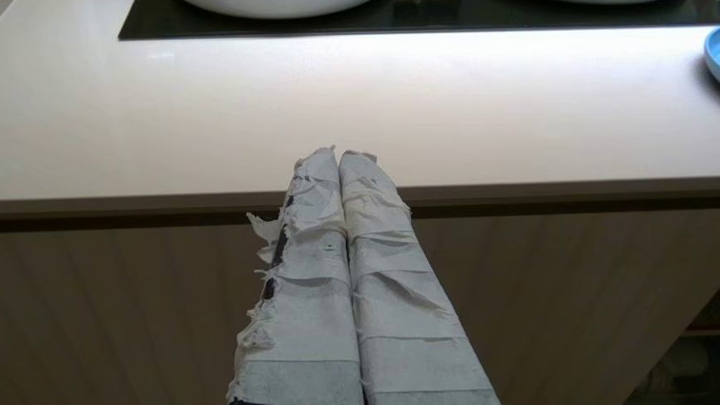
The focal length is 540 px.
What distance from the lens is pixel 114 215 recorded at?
448mm

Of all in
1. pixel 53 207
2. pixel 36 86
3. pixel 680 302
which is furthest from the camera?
pixel 680 302

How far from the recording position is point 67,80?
0.545 meters

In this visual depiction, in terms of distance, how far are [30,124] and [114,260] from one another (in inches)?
6.23

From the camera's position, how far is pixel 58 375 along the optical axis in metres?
0.595

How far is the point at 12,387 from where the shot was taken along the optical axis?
23.88 inches

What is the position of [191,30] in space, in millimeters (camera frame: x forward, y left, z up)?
(641, 204, 209)

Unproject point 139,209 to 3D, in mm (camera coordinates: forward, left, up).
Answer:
(432, 181, -5)

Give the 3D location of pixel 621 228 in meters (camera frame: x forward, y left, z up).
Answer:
(0.522, -0.233, -0.023)

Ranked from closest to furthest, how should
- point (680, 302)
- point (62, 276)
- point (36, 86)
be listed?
point (62, 276), point (36, 86), point (680, 302)

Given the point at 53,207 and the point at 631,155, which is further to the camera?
the point at 631,155

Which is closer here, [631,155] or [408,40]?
[631,155]

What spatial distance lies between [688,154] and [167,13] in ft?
1.939

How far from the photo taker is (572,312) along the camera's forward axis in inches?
23.86

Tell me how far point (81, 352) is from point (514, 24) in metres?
0.633

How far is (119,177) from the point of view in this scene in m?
0.440

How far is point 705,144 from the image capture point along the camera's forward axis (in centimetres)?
52.7

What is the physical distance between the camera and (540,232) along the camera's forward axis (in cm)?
51.3

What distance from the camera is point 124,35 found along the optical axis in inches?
24.51

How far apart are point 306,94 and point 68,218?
0.834 ft

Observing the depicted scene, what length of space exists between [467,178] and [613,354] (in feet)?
1.166

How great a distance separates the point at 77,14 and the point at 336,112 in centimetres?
39.8
